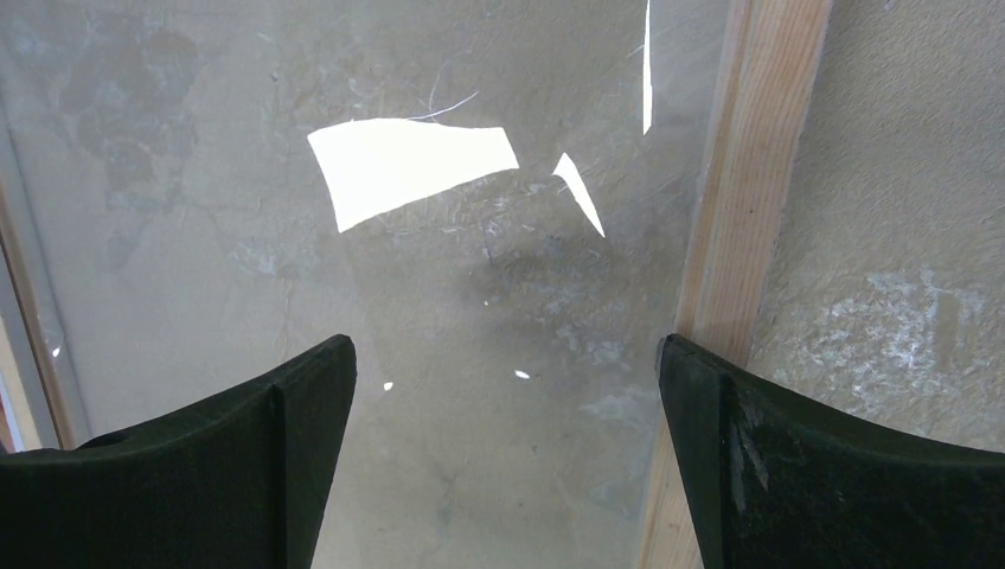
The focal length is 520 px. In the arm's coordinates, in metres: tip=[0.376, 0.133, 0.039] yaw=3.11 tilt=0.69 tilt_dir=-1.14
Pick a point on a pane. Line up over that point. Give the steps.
Pane: at (500, 307)
Where the gripper would land: (536, 315)
Error right in the picture ≈ -0.012 m
Error up in the picture ≈ 0.002 m
Picture right, in the arm's axes = (cos(yaw), sin(yaw)) = (cos(3.11), sin(3.11)) = (-1.000, 0.032)
Picture up, in the arm's axes = (-sin(yaw), cos(yaw)) = (-0.032, -1.000)
Move = error right × picture right + error up × picture up = -0.012 × (-1.000, 0.032) + 0.002 × (-0.032, -1.000) = (0.012, -0.002) m
Goal = tip + move = (0.376, 0.133) + (0.012, -0.002) = (0.388, 0.131) m
Length of the move = √(0.012² + (-0.002)²) = 0.012 m
Lined up to begin with (within 0.02 m)? 0.012 < 0.02, so yes
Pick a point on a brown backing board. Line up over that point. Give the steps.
Brown backing board: at (776, 29)
Where the gripper would land: (536, 315)
Error right in the picture ≈ 0.062 m
Error up in the picture ≈ 0.084 m
Picture right, in the arm's axes = (cos(yaw), sin(yaw)) = (cos(3.11), sin(3.11)) = (-1.000, 0.032)
Picture up, in the arm's axes = (-sin(yaw), cos(yaw)) = (-0.032, -1.000)
Move = error right × picture right + error up × picture up = 0.062 × (-1.000, 0.032) + 0.084 × (-0.032, -1.000) = (-0.065, -0.082) m
Goal = tip + move = (0.376, 0.133) + (-0.065, -0.082) = (0.311, 0.051) m
Length of the move = √((-0.065)² + (-0.082)²) = 0.105 m
Lined up to begin with (within 0.02 m)? 0.105 ≥ 0.02, so no
